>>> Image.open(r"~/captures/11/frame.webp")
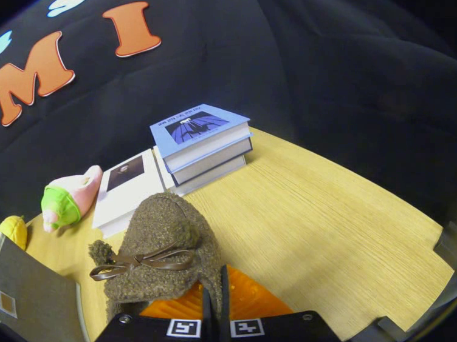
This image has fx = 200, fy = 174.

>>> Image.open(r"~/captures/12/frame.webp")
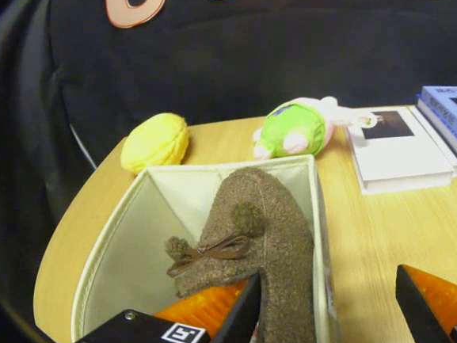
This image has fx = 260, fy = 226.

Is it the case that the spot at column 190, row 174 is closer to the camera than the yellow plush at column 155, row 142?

yes

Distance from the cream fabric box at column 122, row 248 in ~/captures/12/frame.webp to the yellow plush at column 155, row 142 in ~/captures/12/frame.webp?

36.3 centimetres

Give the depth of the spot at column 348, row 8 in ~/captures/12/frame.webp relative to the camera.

49.2 centimetres

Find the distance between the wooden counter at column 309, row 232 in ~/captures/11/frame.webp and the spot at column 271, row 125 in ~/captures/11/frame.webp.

65.2 centimetres

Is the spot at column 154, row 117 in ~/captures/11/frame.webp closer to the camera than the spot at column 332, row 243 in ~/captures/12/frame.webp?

no

